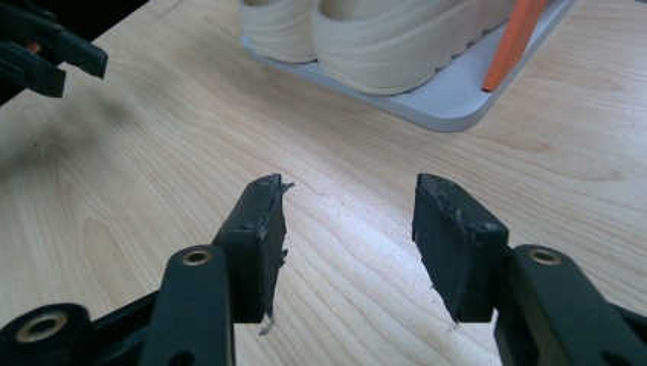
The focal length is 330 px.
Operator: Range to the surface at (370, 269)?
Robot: around 17.3 cm
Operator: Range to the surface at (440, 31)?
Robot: around 19.3 cm
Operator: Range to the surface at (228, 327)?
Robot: around 5.3 cm
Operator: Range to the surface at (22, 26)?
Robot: around 26.7 cm
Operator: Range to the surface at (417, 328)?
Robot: around 15.2 cm
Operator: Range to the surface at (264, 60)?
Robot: around 30.6 cm
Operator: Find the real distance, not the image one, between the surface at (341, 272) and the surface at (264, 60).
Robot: around 21.6 cm
